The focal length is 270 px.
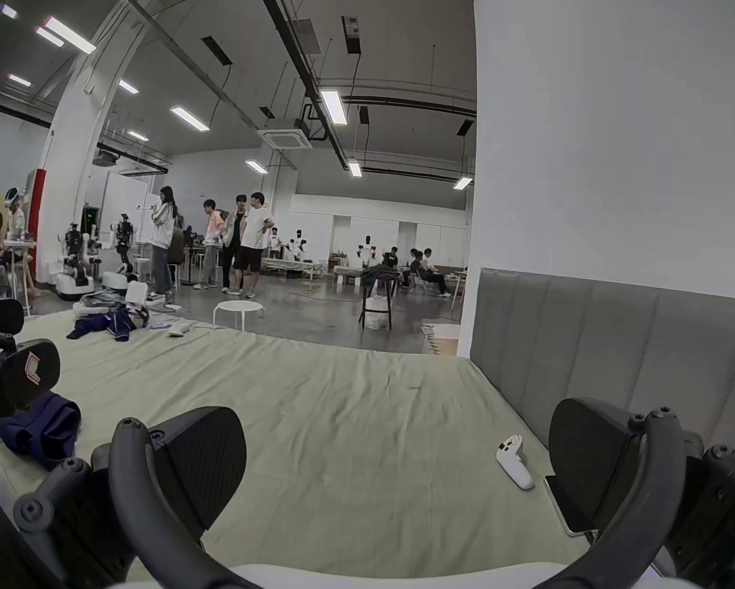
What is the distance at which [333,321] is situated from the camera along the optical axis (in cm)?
353.1

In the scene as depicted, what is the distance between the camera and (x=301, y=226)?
292.19 inches

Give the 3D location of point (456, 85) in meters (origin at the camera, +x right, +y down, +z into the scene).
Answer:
(1.933, -4.786, 4.749)

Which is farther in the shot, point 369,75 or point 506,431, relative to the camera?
point 369,75

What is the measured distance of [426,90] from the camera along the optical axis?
192.78 inches

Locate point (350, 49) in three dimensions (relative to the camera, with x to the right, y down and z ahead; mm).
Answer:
(-528, -5106, 4158)

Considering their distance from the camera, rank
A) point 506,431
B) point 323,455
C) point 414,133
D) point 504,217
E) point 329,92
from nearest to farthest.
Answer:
point 323,455, point 506,431, point 504,217, point 329,92, point 414,133

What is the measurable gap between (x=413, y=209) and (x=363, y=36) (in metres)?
4.67

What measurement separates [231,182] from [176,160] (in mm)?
2843

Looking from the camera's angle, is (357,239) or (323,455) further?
(357,239)

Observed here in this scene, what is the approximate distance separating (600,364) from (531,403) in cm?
25.5

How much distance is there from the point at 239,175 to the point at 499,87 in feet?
27.88

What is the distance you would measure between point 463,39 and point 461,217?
4685mm

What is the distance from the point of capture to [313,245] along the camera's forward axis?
739.3 cm

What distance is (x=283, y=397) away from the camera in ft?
2.14

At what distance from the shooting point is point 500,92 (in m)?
0.97

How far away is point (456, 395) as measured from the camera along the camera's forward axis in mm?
734

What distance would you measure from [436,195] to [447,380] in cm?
738.4

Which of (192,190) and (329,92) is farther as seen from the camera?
(192,190)

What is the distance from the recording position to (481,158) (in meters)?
1.30

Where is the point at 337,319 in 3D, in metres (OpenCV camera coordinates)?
(-0.402, 0.337, 3.663)

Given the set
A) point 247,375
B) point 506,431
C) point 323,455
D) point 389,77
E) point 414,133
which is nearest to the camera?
point 323,455

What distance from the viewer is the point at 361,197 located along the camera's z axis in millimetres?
7404
